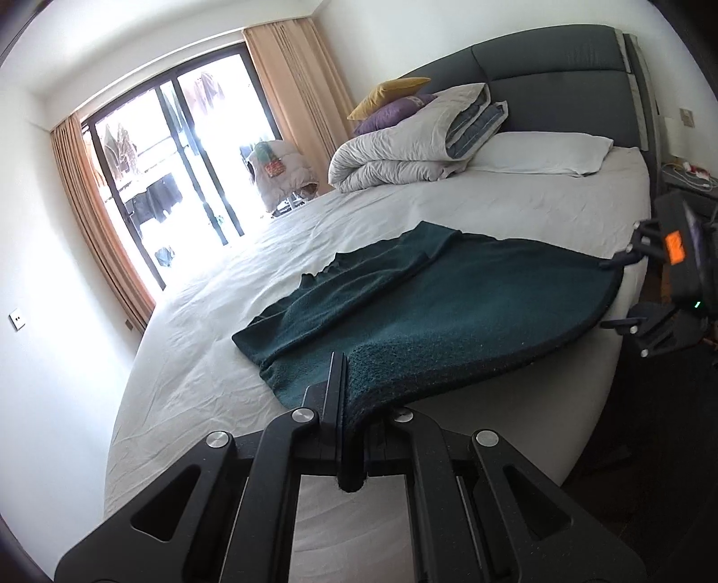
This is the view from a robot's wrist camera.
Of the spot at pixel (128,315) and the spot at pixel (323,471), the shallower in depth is the spot at pixel (323,471).
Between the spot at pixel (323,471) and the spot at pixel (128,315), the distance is 101 in.
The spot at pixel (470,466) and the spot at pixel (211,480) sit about 3 in from each other.
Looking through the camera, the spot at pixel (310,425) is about 3 in away.
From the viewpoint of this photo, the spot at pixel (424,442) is 3 in away.
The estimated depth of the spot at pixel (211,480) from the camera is 2 in.
